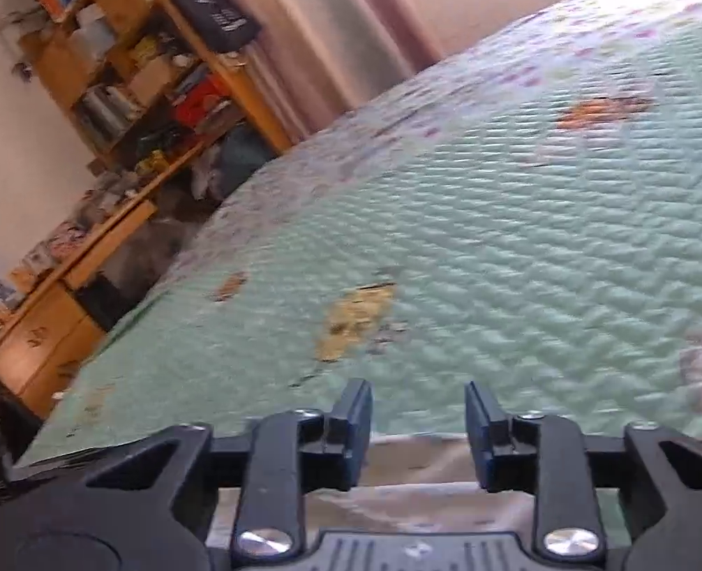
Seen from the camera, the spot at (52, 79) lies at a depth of 234.6 centimetres.
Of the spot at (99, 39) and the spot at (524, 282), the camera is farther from the spot at (99, 39).
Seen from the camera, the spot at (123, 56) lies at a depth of 225.5 centimetres.
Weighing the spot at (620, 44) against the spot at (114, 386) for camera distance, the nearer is the spot at (620, 44).
